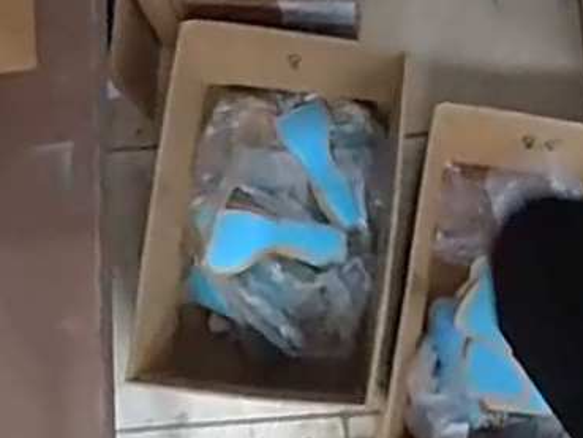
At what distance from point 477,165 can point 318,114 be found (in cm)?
23.4

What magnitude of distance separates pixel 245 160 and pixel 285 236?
0.12m

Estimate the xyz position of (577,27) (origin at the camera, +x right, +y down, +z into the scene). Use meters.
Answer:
(0.443, -0.297, 1.360)

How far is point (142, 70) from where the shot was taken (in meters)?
1.39

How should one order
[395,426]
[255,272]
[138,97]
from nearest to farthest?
[395,426] → [255,272] → [138,97]

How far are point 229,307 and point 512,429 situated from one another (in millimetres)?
414

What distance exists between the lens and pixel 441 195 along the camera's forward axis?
1.29m

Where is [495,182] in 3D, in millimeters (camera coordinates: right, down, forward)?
(282, -50, 1227)

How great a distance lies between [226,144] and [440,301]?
36.7cm

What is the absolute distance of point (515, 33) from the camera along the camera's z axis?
1380 mm

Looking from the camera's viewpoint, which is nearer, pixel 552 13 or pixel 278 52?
pixel 278 52

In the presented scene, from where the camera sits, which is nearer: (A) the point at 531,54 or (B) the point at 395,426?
(B) the point at 395,426

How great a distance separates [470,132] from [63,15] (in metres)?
0.56

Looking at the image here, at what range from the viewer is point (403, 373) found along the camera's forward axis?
3.591ft

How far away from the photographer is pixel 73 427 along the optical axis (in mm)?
851

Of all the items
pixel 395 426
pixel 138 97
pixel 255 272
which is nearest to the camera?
pixel 395 426

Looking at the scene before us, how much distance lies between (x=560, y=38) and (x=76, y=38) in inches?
30.74

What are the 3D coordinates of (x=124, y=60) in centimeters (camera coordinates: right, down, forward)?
(-23.4, -22.6, 134.3)

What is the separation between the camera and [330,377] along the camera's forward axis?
128.2 centimetres

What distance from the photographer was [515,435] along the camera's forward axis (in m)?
1.18

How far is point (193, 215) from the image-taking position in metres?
1.27

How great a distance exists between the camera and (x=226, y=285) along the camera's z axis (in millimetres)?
1242

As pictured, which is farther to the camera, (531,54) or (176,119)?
(531,54)
